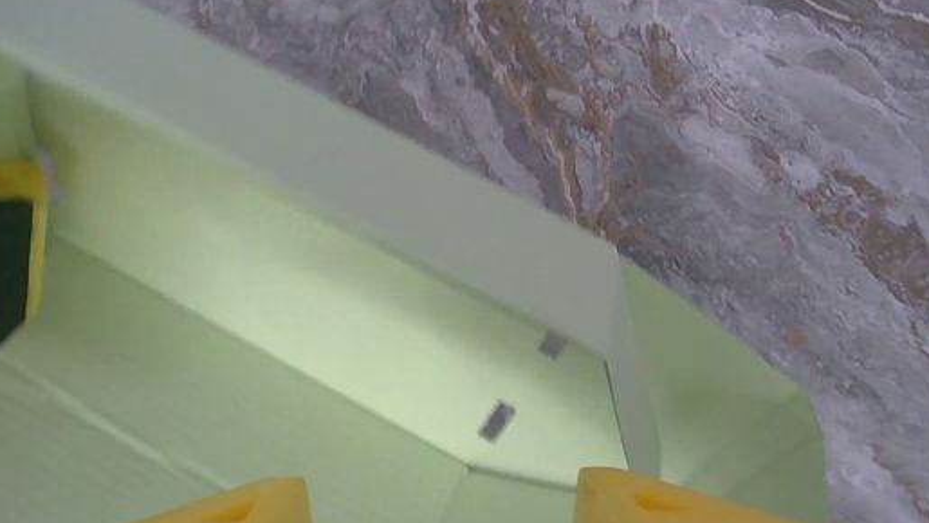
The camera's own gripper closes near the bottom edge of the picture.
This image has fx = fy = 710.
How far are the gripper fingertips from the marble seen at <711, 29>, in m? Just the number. 0.251
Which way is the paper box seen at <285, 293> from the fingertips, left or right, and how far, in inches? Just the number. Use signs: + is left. 1.6
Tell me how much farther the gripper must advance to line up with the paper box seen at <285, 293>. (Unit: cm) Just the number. 9.6
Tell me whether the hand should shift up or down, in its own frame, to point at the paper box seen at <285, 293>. down
